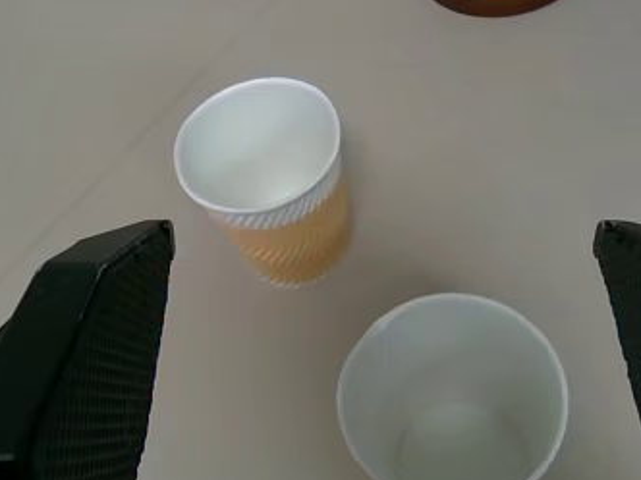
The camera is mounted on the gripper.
What's the depth of the point at column 221, row 85 in this frame? Round it.
48 centimeters
Estimate the distance between the camera and the point at column 568, row 209. Round it.
38 centimeters
Let me know the depth of the point at column 599, row 62. Round it.
42 centimeters
Is the point at column 572, row 114 nearer to the camera than the point at column 367, row 365, or the other way round?
the point at column 367, row 365
distance the point at column 572, row 114 and the point at column 557, row 47
Round it.
5 centimeters
Kindly provide the distance between the point at column 599, row 62 and the point at column 263, row 288. Round it.
22 centimeters
